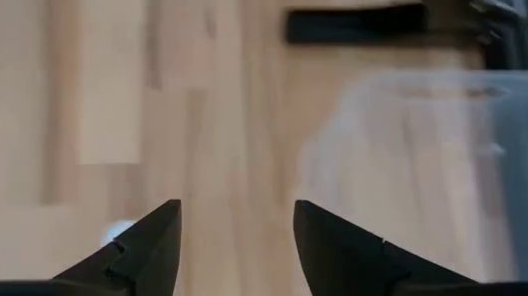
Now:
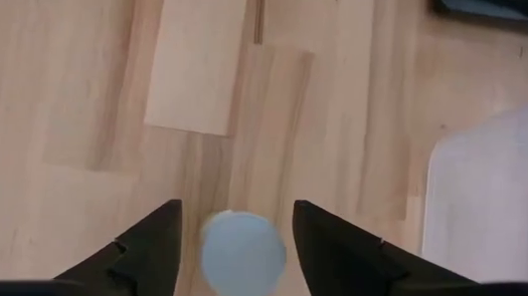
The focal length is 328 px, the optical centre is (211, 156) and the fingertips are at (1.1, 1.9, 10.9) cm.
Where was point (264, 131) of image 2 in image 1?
[169, 156]
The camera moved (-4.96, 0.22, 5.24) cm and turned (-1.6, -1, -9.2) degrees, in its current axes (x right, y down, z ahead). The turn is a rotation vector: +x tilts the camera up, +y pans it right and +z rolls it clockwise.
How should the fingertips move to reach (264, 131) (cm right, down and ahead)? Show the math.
In image 1: (169, 156)
Lens distortion: small
Without the rotation = (169, 156) rotated by (1.6, 1, 9.2) degrees = (176, 141)
Shift in x = 176 − 264 = -88 px
Pixels from centre = 176 − 211 = -35 px
Depth = (focal length × move right − pixels from centre × move ahead) / shift = (328 × (-4.96) − (-35) × 5.24) / (-88) = (-1626.88 − (-183.4)) / (-88) = -1443.48 / (-88) = 16.4 cm
Right of the camera = (x − centre x) × depth / focal length = (264 − 211) × 16.4 / 328 = 2.6 cm
Down from the camera = (y − centre y) × depth / focal length = (131 − 156) × 16.4 / 328 = -1.2 cm
Offset = (right, down, depth) − fingertips = (2.6, -1.2, 16.4) − (1.1, 1.9, 10.9) = (1.5, -3.1, 5.5) cm
Between the fingers? no
